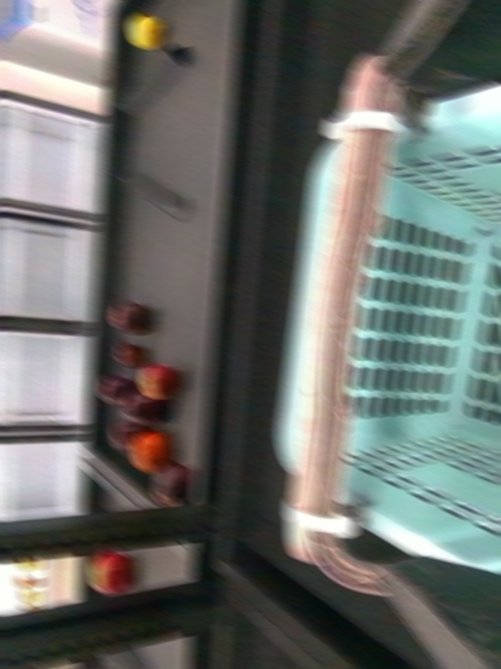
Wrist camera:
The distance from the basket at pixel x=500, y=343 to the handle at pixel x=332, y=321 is 32.6cm.
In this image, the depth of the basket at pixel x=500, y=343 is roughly 54.6cm.
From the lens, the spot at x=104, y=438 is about 162.1cm away.
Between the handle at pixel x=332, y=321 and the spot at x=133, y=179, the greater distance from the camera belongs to the spot at x=133, y=179.
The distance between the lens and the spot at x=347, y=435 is 30.9cm.
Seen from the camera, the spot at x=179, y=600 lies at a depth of 88.3cm.
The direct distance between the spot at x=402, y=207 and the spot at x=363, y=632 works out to 49.6cm.
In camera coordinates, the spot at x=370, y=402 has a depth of 53.1cm.
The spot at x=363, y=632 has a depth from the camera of 66.7cm.
